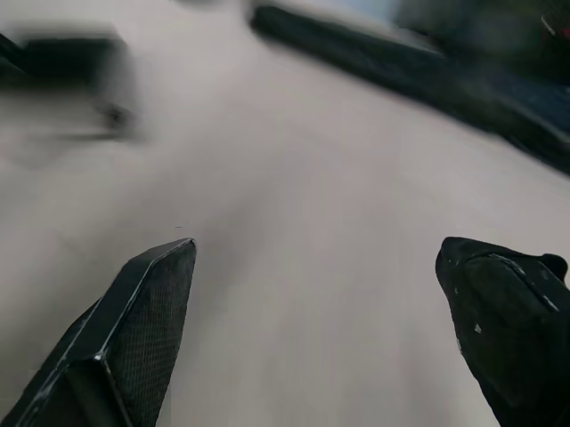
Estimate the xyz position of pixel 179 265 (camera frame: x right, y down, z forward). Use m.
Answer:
(-0.025, 0.013, 0.087)

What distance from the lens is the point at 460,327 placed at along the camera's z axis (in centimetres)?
8.3

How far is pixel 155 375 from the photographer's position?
6.9 cm

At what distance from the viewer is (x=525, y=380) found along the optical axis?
6.3 cm

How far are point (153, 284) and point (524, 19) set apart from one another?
46.96 inches

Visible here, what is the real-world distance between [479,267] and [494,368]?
0.021m

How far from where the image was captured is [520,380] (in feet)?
0.210

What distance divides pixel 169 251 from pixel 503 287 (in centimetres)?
7.2

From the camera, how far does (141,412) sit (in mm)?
64

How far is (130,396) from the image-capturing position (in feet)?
0.199

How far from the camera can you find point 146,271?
0.071 meters

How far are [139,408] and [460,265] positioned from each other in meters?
0.076

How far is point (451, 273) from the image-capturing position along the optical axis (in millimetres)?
88

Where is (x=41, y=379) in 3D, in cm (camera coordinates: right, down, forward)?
(-3.7, 2.6, 5.4)

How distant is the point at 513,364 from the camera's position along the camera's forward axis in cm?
6.6

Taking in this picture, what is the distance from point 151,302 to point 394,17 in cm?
103.6

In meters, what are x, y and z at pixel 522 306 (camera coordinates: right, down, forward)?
(0.045, 0.017, 0.065)
